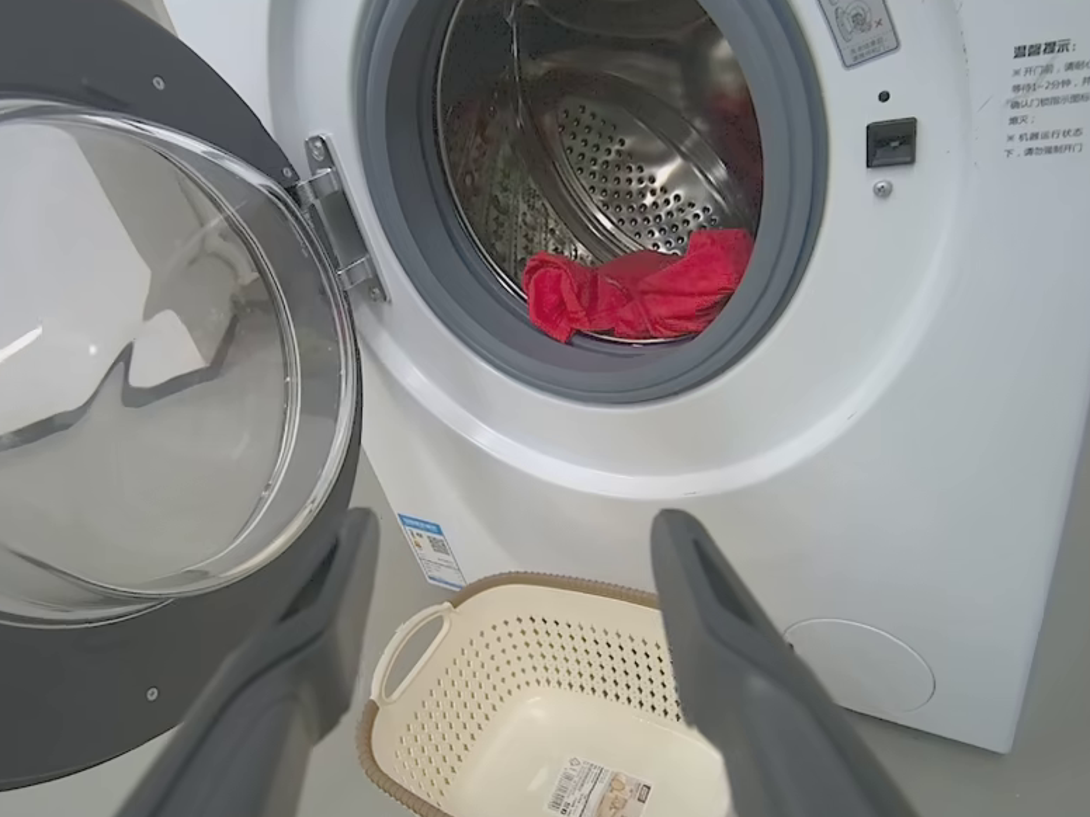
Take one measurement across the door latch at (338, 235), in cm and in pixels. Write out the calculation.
Actual size ≈ 10.8 cm
Endpoints: (305, 148), (357, 286)
Size in pixels = √((357 - 305)² + (286 - 148)²) = 147 px
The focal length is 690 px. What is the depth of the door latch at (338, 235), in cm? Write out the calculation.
Distance = focal length × actual size / size in pixels = 690 × 10.8 / 147 = 50.7 cm
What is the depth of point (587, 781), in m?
0.553
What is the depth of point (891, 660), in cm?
46.6
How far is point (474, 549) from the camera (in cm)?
69.3
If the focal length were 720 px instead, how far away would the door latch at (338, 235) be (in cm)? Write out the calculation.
Distance = focal length × actual size / size in pixels = 720 × 10.8 / 147 = 52.9 cm
